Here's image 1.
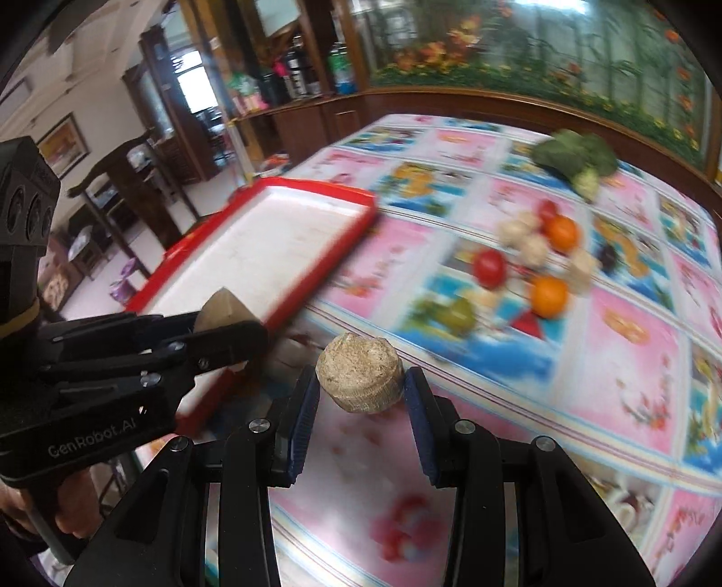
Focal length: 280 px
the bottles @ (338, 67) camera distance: 40.5 in
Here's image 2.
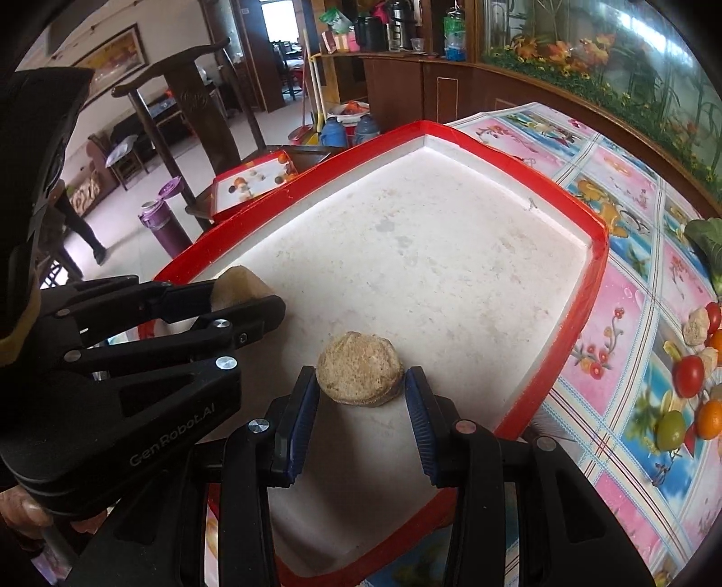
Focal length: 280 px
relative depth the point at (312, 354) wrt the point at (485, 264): -0.8 in
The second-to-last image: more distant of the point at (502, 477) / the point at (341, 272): The point at (341, 272)
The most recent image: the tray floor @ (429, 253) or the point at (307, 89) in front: The tray floor @ (429, 253)
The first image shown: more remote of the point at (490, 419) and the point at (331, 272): The point at (331, 272)
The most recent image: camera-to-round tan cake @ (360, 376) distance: 4.2 in
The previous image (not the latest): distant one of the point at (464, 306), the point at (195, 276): The point at (195, 276)
